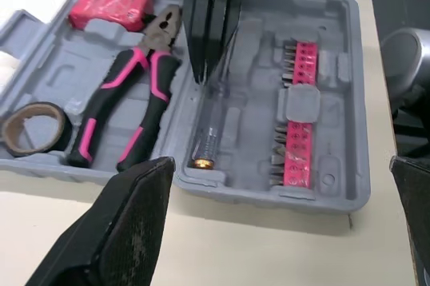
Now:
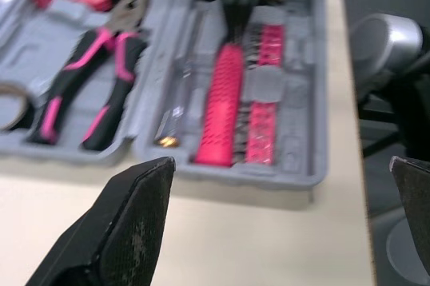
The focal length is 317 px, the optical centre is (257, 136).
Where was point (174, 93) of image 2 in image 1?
[209, 113]
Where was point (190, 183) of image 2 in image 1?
[226, 206]
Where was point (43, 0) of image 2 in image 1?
[80, 21]
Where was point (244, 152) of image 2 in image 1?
[281, 174]
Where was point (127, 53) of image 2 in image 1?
[161, 72]
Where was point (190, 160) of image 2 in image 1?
[226, 182]
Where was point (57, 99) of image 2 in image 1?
[92, 119]
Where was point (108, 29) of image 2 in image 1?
[142, 49]
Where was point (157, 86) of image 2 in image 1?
[191, 106]
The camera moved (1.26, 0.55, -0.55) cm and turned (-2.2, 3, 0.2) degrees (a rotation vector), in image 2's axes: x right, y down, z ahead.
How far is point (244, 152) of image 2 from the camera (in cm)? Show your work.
In image 1: (281, 174)
Lens distortion: small
Without the rotation = (281, 174) rotated by (2.2, -3, -0.2) degrees = (264, 162)
Parallax in x = 264 − 244 = 20 px
Pixels from centre = 264 − 257 = 7 px
Depth = (focal length × move right − pixels from centre × move ahead) ÷ parallax = (317 × 1.26 − 7 × (-0.55)) ÷ 20 = (399.42 − (-3.85)) ÷ 20 = 403.27 ÷ 20 = 20.2 cm
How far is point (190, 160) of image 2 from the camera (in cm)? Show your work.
In image 1: (226, 182)
Lens distortion: small
Without the rotation = (226, 182) rotated by (2.2, -3, -0.2) degrees = (209, 170)
Parallax in x = 209 − 190 = 19 px
Pixels from centre = 209 − 257 = -48 px
Depth = (focal length × move right − pixels from centre × move ahead) ÷ parallax = (317 × 1.26 − (-48) × (-0.55)) ÷ 19 = (399.42 − 26.4) ÷ 19 = 373.02 ÷ 19 = 19.6 cm
